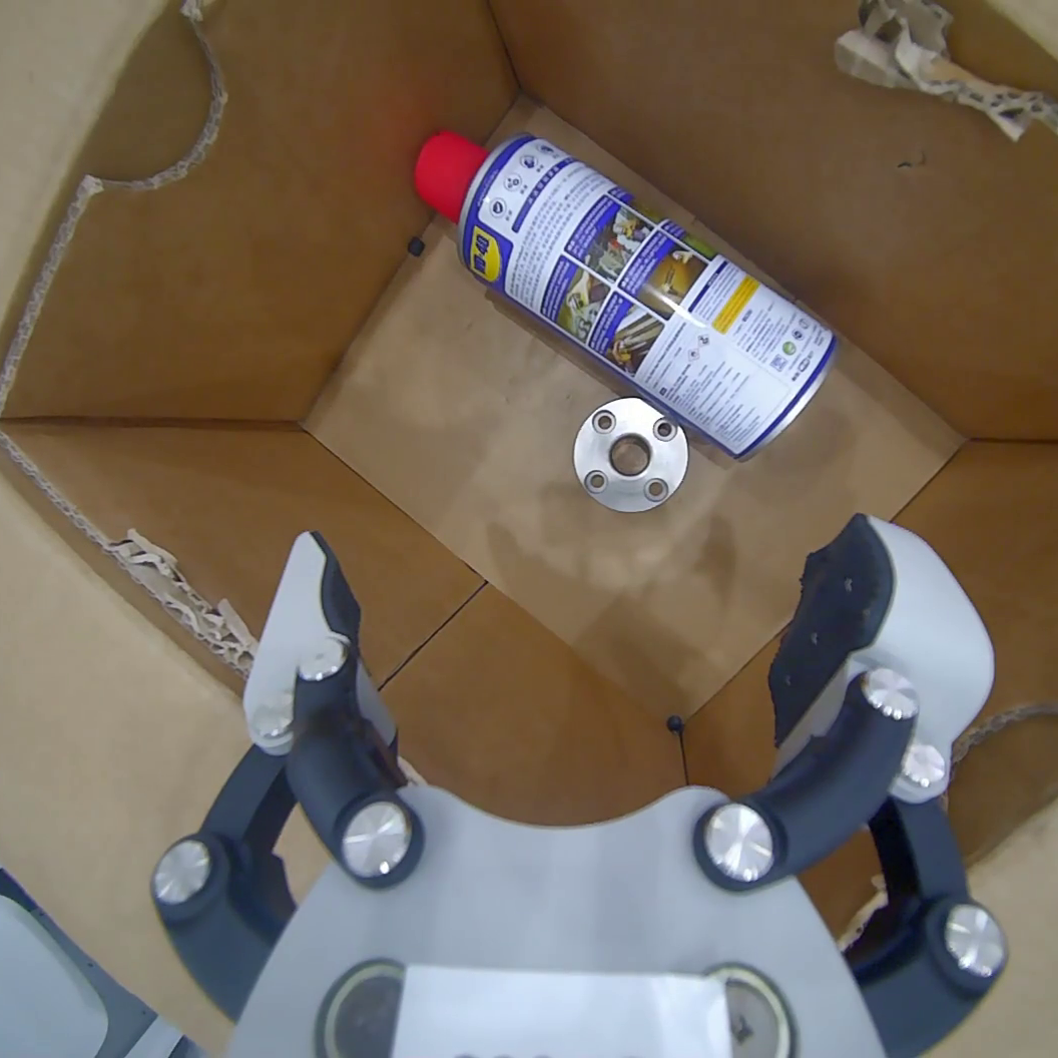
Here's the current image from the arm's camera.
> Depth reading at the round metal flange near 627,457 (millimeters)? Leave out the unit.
261
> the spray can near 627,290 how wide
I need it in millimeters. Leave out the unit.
58
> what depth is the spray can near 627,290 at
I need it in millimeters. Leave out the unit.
185
